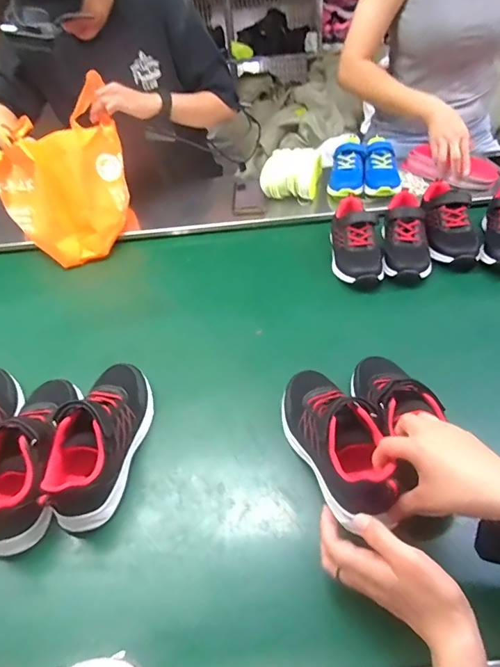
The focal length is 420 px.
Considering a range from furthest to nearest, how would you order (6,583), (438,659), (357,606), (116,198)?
(116,198) > (6,583) > (357,606) > (438,659)

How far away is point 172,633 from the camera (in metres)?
0.389

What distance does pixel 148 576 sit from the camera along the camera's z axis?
1.411 feet

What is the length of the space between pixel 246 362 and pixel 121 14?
2.509 feet

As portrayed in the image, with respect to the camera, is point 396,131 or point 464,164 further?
point 396,131

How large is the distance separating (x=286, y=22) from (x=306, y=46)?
16.7cm

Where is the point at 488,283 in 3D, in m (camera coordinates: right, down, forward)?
(0.413, -0.087, 0.720)

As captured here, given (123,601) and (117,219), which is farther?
(117,219)

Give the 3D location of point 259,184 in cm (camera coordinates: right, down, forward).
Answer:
(2.1, -33.9, 96.1)

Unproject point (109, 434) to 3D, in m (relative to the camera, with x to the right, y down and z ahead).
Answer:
(-0.163, 0.117, 0.496)

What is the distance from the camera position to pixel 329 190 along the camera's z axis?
3.070 feet

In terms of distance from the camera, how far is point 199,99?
92.3 centimetres

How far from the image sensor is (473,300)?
0.722 metres

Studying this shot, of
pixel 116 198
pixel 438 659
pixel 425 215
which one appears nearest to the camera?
pixel 438 659

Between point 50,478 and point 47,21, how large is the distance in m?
0.769

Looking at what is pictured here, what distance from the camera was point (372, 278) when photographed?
0.718m

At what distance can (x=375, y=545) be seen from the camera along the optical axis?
0.358m

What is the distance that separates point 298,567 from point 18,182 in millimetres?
870

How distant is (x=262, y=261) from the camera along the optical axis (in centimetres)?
76.5

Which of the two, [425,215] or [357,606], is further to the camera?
[425,215]

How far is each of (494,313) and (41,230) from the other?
2.798 feet

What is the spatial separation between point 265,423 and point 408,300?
363mm

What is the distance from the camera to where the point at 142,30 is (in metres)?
0.884
